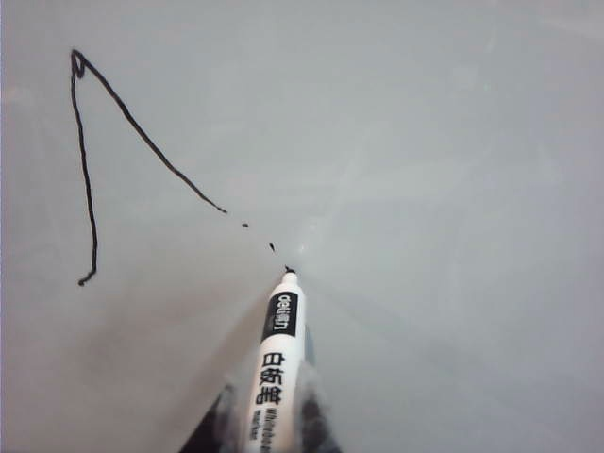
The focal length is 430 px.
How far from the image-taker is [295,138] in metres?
0.161

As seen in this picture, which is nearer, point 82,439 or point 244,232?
point 244,232

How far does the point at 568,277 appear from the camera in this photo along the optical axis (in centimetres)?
16.5

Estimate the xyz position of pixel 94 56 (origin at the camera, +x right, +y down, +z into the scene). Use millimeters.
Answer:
(-79, -63, 160)

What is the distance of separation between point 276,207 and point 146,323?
0.101 meters

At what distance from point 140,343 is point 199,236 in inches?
3.18

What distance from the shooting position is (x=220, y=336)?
0.707 ft

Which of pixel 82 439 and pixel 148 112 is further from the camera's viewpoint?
pixel 82 439

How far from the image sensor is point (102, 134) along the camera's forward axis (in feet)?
0.572

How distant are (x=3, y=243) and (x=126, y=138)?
0.095 m

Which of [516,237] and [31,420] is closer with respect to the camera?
[516,237]

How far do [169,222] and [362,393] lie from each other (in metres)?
0.126

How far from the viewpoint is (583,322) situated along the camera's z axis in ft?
0.566

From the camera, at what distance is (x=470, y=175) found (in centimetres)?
15.7

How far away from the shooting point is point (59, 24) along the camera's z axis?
0.157m

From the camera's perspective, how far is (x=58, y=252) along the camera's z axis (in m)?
0.208

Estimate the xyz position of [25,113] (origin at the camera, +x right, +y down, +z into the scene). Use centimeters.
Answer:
(-11.5, -4.5, 17.6)

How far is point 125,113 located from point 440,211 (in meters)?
0.128

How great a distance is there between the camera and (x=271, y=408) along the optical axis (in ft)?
0.312

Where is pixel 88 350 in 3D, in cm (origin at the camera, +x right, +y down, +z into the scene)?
(-12.0, 6.9, 23.6)

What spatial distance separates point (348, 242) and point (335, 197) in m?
0.020
